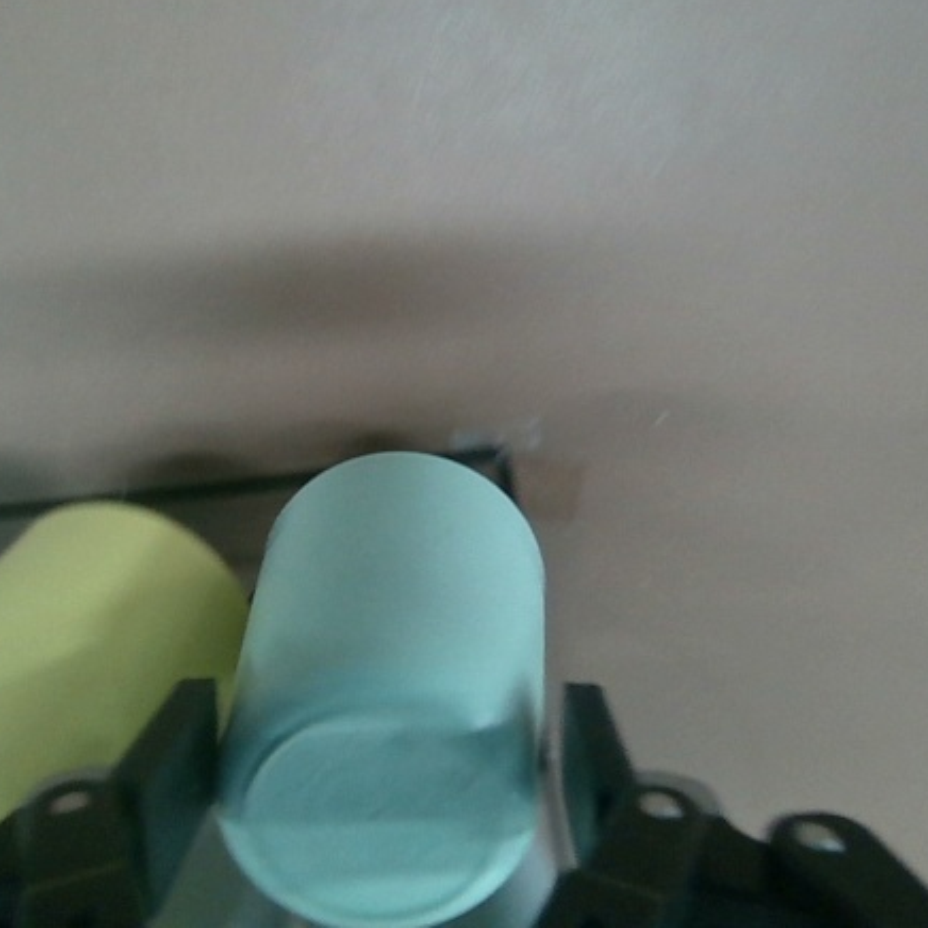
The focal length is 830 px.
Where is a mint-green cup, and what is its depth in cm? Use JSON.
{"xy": [382, 763], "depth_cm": 13.8}
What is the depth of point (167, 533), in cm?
21.6
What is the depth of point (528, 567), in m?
0.188
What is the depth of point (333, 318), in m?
0.275
